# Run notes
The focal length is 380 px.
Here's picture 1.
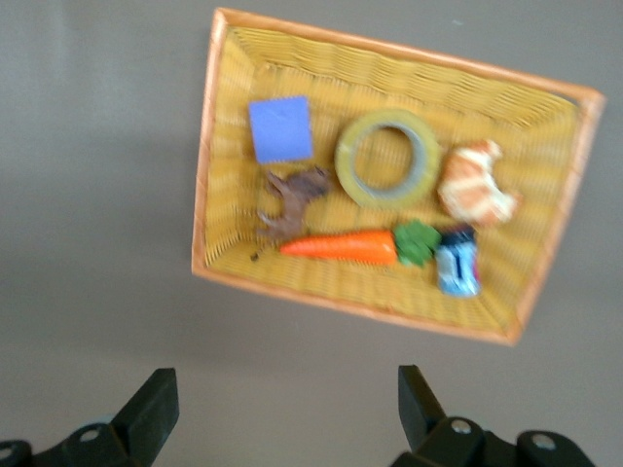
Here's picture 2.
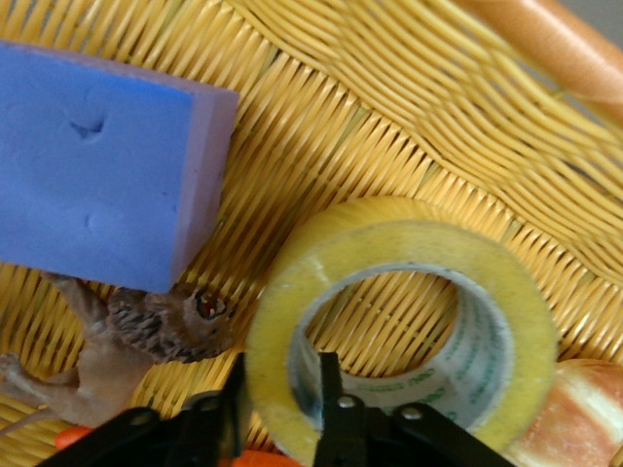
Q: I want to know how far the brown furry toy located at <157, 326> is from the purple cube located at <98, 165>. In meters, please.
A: 0.079
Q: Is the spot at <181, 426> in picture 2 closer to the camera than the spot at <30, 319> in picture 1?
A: Yes.
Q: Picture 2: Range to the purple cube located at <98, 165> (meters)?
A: 0.103
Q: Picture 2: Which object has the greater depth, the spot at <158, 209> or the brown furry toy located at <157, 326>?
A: brown furry toy located at <157, 326>
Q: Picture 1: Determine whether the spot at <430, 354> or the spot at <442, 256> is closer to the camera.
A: spot at <442, 256>
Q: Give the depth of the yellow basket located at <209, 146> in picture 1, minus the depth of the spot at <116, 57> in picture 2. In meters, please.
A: 0.248
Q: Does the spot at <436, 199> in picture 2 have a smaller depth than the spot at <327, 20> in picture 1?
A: Yes.
